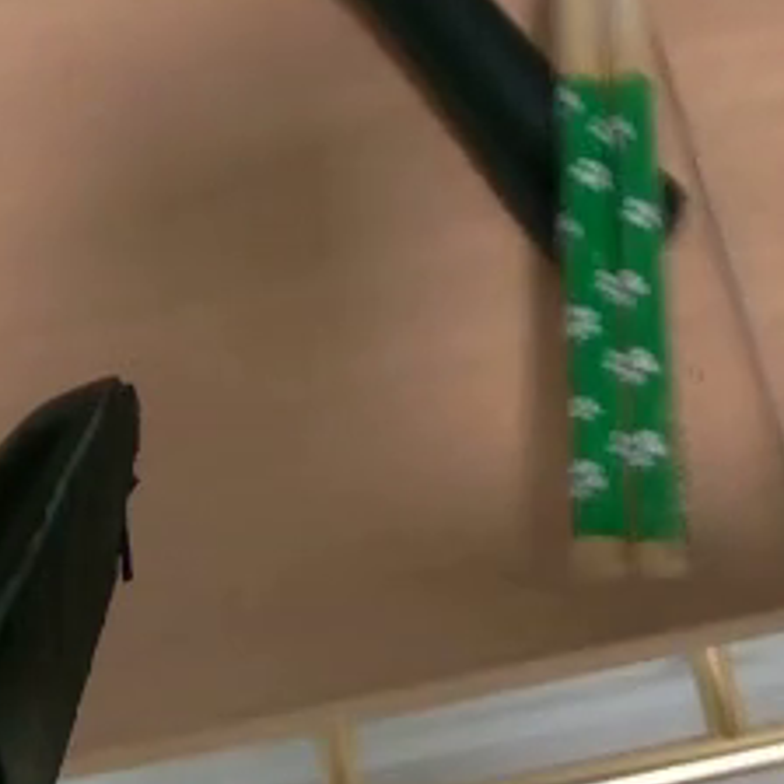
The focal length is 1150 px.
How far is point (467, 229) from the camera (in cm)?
18.3
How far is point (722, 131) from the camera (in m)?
0.18
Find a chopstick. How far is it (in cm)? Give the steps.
Location: (624, 481)
Opposite edges: (565, 201), (660, 197)
Apparent span = sqrt((660 - 565)**2 + (201 - 197)**2) = 95 px
Real span ~ 1.4 cm
Depth = focal length * real span / apparent span = 1150 * 1.4 / 95 = 16.9 cm
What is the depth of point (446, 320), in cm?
17.8
